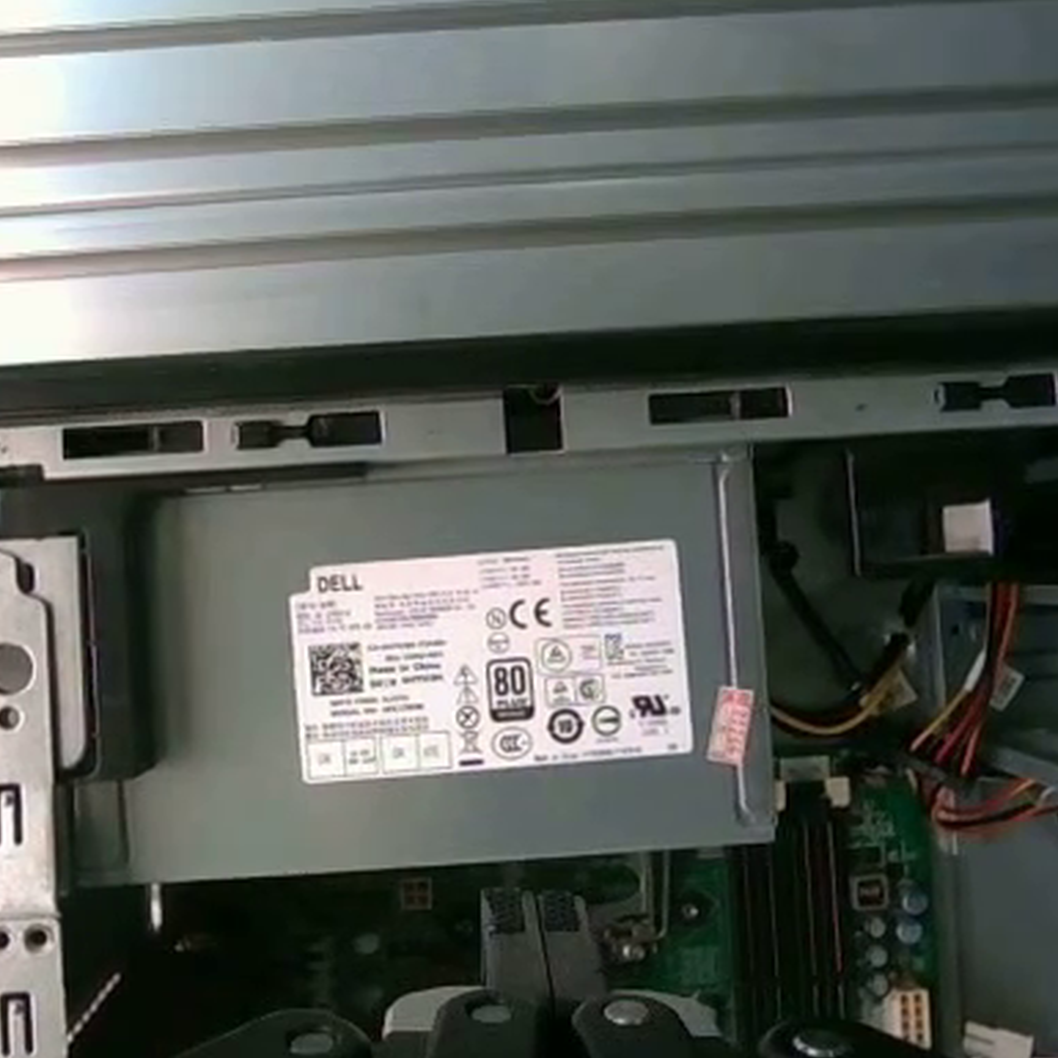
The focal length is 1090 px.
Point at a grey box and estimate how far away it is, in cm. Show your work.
Pixel: (223, 809)
Edge pixels: (154, 683), (760, 645)
Apparent size = sqrt((760 - 154)**2 + (683 - 645)**2) = 607 px
True size ~ 12.0 cm
Distance from the camera = focal length * true size / apparent size = 1090 * 12.0 / 607 = 21.5 cm
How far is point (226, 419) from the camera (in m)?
0.206
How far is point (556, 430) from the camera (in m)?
0.208
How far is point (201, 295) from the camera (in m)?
0.376
